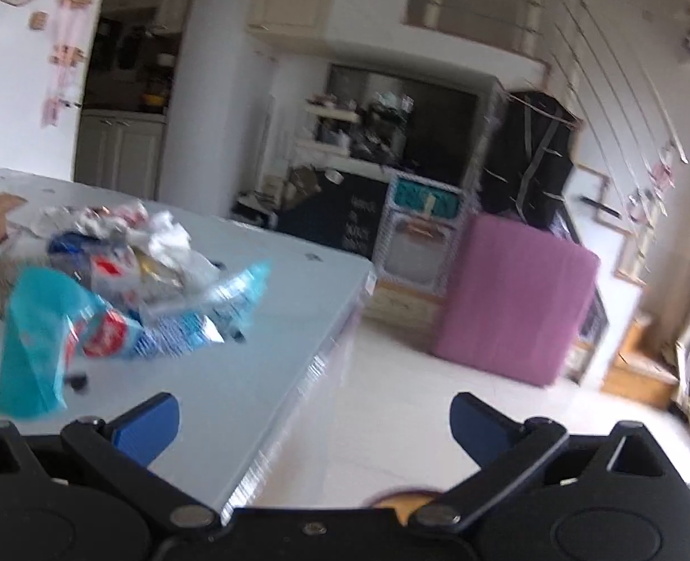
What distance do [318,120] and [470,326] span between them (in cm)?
142.9

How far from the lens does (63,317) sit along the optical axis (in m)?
0.258

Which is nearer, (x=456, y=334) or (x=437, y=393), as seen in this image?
(x=437, y=393)

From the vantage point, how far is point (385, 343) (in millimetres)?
2168

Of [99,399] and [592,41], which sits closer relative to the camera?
[99,399]

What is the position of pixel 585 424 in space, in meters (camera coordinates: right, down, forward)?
(1.237, 0.715, 1.794)

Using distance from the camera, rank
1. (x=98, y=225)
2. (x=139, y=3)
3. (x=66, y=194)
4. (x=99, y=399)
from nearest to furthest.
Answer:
(x=99, y=399)
(x=98, y=225)
(x=66, y=194)
(x=139, y=3)

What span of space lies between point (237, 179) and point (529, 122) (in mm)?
1801

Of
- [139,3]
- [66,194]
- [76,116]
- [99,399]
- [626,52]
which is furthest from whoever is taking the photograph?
[139,3]

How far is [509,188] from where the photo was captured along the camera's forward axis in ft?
6.476

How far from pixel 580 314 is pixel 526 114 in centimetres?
104.3

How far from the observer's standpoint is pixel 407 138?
247.2 centimetres

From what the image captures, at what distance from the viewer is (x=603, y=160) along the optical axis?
1.861 metres

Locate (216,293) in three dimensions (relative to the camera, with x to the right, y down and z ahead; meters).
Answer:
(-0.117, 0.011, 0.370)

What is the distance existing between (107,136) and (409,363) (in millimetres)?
2491

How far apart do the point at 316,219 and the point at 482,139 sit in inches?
40.85

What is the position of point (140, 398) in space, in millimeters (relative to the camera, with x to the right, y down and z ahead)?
(-157, 91, 287)

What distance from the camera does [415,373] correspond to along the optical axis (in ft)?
6.371

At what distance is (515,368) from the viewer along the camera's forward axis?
80.49 inches

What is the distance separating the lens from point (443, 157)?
8.121 ft

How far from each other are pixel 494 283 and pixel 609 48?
1481 mm

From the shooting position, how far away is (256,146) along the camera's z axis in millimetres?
2699
